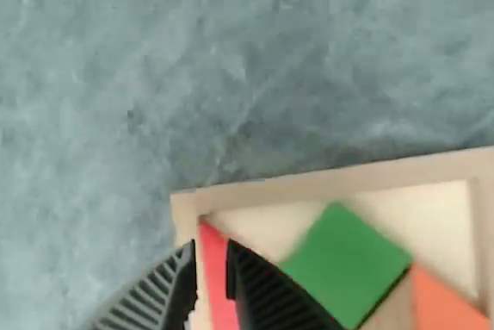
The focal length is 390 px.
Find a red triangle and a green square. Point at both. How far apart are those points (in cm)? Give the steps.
Red triangle: pixel (216, 327), depth ≈ 15.7 cm
Green square: pixel (345, 263), depth ≈ 14.9 cm
Gap in the image plane ≈ 5.7 cm
Depth gap = 15.7 - 14.9 = 0.8 cm
Straight-line distance = √(gap in the image plane² + depth gap²) = √(5.7² + 0.8²) = 5.8 cm
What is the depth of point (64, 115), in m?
0.17
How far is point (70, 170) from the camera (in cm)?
17.0
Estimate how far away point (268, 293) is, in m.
0.10
